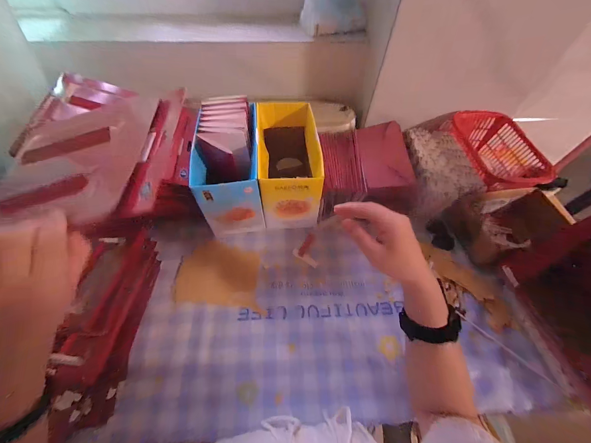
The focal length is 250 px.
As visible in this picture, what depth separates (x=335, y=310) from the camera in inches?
17.89

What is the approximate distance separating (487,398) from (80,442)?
596 mm

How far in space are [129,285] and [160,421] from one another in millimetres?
221

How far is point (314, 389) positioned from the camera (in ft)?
1.284

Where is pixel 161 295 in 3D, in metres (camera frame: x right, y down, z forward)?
(-0.246, 0.136, 0.458)

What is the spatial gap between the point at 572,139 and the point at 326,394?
3.579 ft

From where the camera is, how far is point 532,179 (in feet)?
1.806

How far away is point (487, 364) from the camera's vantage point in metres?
0.406

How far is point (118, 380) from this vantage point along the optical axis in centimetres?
38.9

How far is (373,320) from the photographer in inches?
17.60

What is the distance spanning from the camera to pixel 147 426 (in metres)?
0.349

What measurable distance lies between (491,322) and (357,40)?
2.097 feet

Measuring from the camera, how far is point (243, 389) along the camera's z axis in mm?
385

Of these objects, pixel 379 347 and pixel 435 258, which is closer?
pixel 379 347

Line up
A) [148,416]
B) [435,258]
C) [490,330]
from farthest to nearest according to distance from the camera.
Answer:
[435,258] → [490,330] → [148,416]

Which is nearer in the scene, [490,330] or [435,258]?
[490,330]

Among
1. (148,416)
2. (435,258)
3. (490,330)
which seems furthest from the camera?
(435,258)

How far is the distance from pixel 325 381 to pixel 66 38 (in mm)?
794

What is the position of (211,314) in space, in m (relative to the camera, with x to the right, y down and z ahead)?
(-0.151, 0.169, 0.451)

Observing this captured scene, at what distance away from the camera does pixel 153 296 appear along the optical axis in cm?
45.5

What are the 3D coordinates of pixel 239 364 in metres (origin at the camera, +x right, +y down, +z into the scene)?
(-0.092, 0.234, 0.407)

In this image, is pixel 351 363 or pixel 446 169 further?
pixel 446 169

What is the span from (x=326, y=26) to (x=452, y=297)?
0.626 metres
